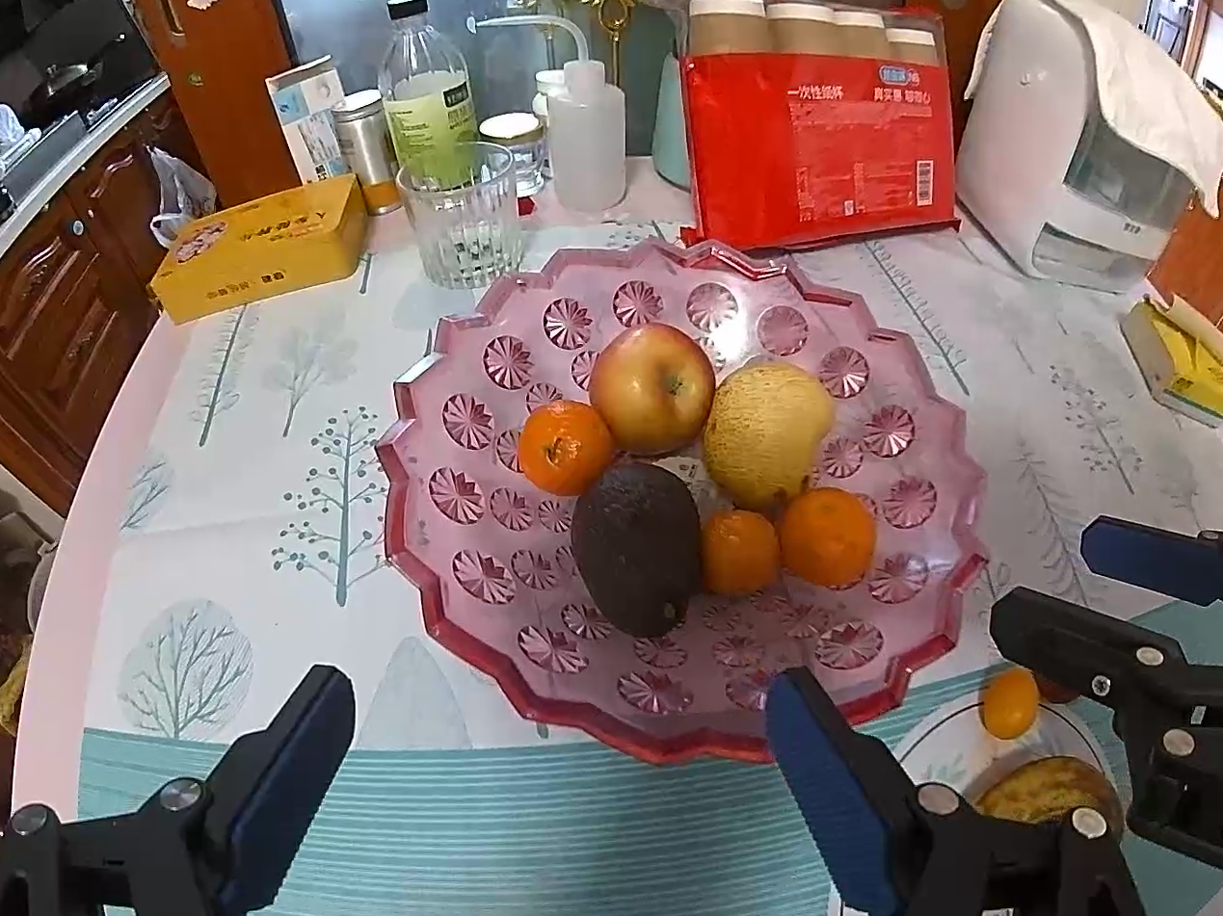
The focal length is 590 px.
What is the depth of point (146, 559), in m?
0.313
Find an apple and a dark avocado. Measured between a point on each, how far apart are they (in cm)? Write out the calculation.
Apple: pixel (654, 383), depth: about 27.2 cm
Dark avocado: pixel (633, 522), depth: about 23.7 cm
Offset across the image: about 6.7 cm
Depth offset = 27.2 - 23.7 = 3.5 cm
Total distance = sqrt(offset across the image^2 + depth offset^2) = sqrt(6.7^2 + 3.5^2) = 7.6 cm
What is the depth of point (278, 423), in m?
0.356
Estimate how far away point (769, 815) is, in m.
0.227
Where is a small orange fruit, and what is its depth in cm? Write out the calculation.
Location: (740, 548)
Opposite edges: (740, 510), (740, 594)
Size in the image = 594 - 510 = 84 px
Actual size: about 3.7 cm
Distance = focal length * actual size / size in the image = 590 * 3.7 / 84 = 26.0 cm
